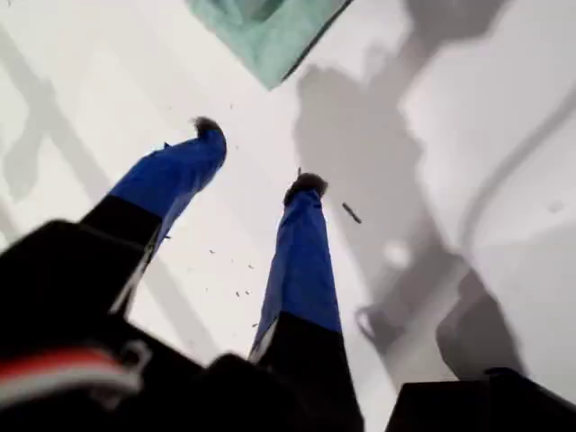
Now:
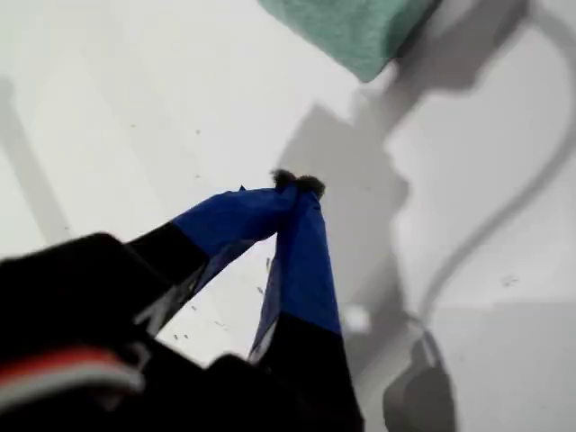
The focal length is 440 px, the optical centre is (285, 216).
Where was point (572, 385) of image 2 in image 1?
out of view
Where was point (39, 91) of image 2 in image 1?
[98, 66]
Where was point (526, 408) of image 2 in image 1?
out of view
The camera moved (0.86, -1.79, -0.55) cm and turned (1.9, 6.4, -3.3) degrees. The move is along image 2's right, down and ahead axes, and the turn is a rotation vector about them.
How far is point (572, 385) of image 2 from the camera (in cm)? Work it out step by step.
In image 1: out of view, so can't triangulate
Depth ≈ 20.6 cm
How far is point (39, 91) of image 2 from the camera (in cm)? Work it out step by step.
In image 1: (98, 66)
Lens distortion: small
Without the rotation = (98, 66) rotated by (-1.9, -6.4, 3.3) degrees = (49, 62)
Shift in y = 62 − 91 = -29 px
Pixels from centre = 62 − 216 = -154 px
Depth = (focal length × move down − pixels from centre × move ahead) ÷ shift = (440 × (-1.79) − (-154) × (-0.55)) ÷ (-29) = (-787.6 − 84.7) ÷ (-29) = -872.3 ÷ (-29) = 30.1 cm
